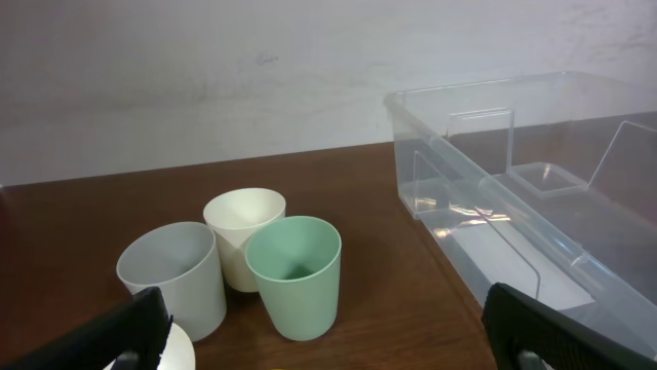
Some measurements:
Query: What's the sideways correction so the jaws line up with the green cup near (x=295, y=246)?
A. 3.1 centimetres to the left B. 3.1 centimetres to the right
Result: A.
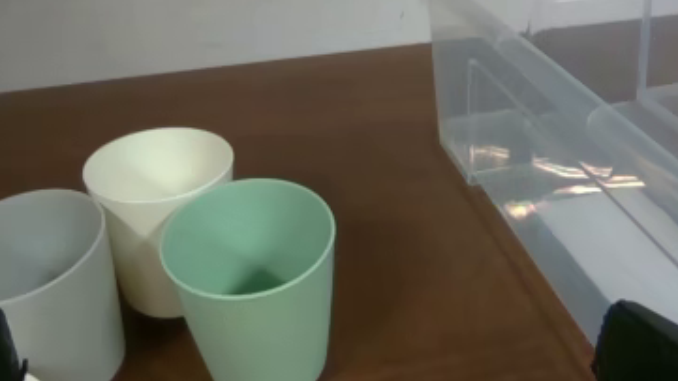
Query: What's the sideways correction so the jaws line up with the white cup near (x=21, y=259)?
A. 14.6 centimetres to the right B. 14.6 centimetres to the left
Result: B.
